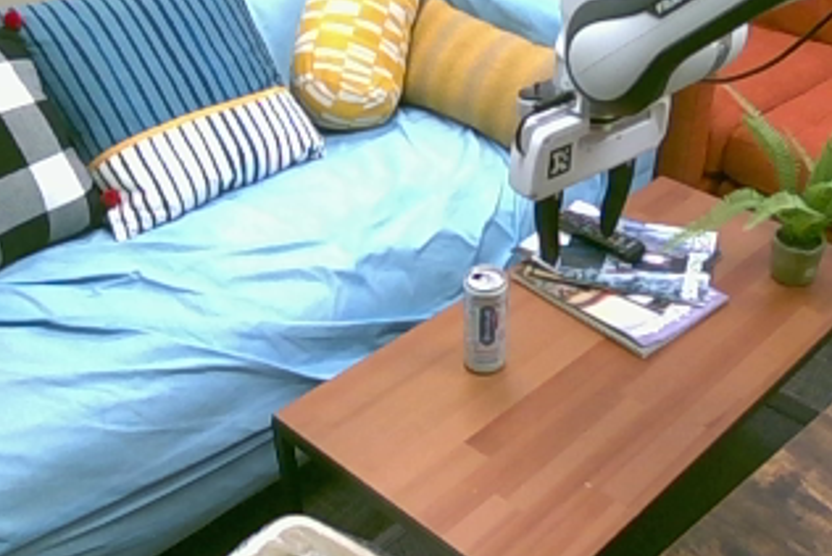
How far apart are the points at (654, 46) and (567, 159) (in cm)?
21.7
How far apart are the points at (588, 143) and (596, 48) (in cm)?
19.8
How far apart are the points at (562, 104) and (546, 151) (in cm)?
4.8
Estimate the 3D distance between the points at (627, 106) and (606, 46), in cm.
5.3
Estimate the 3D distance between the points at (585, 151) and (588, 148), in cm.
0.4
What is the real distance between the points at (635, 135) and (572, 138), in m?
0.095
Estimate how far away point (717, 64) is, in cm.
90.3
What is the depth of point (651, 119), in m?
1.080
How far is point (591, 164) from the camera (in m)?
1.045
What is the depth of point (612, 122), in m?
1.015
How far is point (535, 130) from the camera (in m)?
0.981
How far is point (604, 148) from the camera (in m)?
1.048
